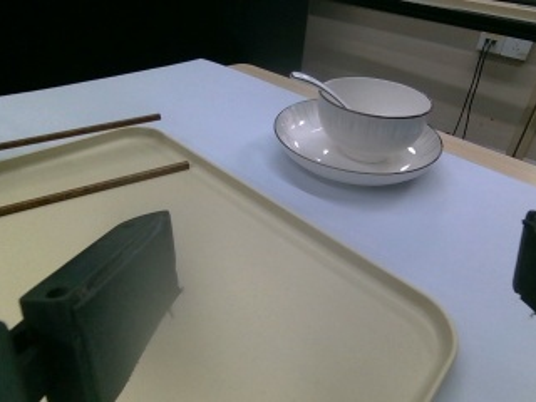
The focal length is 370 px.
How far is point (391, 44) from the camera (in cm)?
169.7
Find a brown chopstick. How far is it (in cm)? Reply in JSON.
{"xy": [168, 170], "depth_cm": 34.4}
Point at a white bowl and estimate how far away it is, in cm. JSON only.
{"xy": [374, 129], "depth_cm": 33.1}
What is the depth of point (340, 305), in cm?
24.0
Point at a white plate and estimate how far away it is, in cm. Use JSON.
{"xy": [309, 146], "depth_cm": 40.5}
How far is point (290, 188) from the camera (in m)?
0.351
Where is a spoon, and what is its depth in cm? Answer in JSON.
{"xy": [314, 82], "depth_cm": 36.8}
